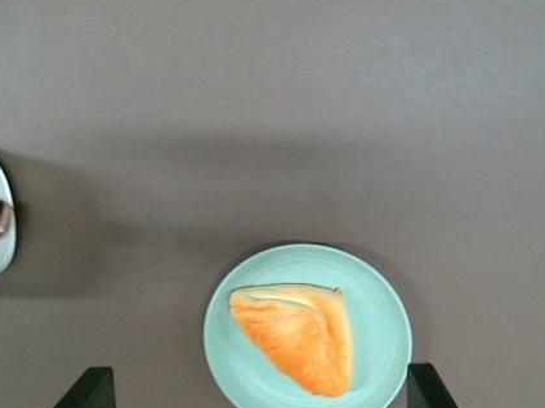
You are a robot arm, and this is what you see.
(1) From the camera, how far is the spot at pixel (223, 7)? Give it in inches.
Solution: 17.8 in
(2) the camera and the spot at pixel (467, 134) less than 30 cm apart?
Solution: No
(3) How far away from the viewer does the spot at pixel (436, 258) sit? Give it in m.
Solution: 0.465 m
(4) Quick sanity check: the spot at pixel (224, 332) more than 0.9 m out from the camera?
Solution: No
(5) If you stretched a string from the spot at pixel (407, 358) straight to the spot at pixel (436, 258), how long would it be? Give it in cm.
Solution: 10.0 cm
